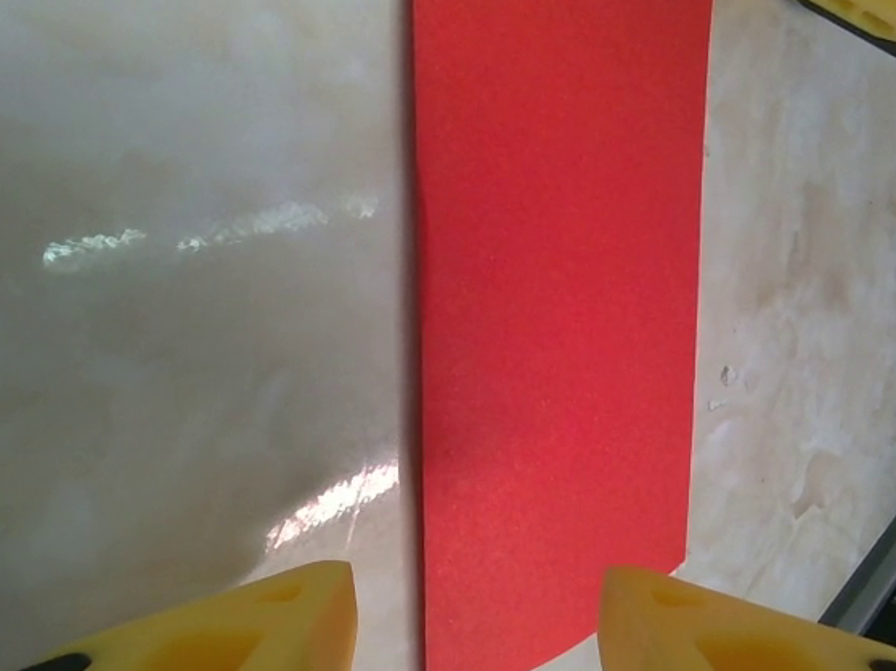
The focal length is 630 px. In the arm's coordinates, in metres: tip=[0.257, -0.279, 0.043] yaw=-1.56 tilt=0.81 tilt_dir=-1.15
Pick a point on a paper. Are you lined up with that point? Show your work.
Paper: at (557, 312)
Where the gripper would land if lowered straight down: (364, 531)
Offset right in the picture ≈ 0.049 m
Offset up in the picture ≈ 0.037 m
Picture right, in the arm's axes = (cos(yaw), sin(yaw)) = (cos(-1.56), sin(-1.56)) = (0.011, -1.000)
Picture up, in the arm's axes = (-sin(yaw), cos(yaw)) = (1.000, 0.011)
Move = offset right · picture right + offset up · picture up = 0.049 · (0.011, -1.000) + 0.037 · (1.000, 0.011) = (0.038, -0.049) m
New position = tip + move = (0.257, -0.279) + (0.038, -0.049) = (0.295, -0.328) m
Length of the move = √(0.038² + (-0.049)²) = 0.062 m
Lined up (within 0.02 m)? 0.062 ≥ 0.02, so no
